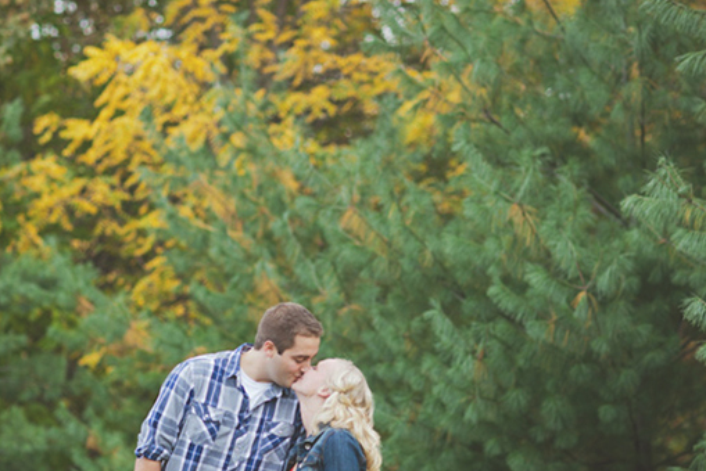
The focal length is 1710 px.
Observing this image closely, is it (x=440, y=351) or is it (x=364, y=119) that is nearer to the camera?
(x=440, y=351)

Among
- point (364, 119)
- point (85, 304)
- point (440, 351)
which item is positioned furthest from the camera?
point (364, 119)

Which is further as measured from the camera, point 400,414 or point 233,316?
point 233,316

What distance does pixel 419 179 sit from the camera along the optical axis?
45.4ft

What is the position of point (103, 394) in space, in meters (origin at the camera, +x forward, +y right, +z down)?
(16.74, -2.45, 1.56)

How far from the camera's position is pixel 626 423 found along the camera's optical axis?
870cm

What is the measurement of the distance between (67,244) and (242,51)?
8788 mm

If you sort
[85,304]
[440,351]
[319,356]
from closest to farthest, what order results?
[440,351]
[319,356]
[85,304]

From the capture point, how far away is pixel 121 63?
19971 mm

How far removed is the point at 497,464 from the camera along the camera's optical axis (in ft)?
31.6

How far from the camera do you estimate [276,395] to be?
607cm

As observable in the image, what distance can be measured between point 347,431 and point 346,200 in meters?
4.48

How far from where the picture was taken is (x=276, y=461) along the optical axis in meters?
6.07

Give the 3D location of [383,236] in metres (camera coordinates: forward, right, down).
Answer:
(9.66, 0.17, 0.00)

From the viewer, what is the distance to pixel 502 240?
8.56m

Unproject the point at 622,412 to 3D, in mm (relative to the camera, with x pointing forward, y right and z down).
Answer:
(8522, 1338, 879)

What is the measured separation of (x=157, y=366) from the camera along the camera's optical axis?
13.9m

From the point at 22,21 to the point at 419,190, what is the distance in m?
11.7

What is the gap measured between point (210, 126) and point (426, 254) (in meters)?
8.55

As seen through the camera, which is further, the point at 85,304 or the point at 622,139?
the point at 85,304

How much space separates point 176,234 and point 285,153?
226 centimetres

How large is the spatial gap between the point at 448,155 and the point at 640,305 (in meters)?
2.93

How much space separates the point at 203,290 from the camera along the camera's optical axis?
12475 mm
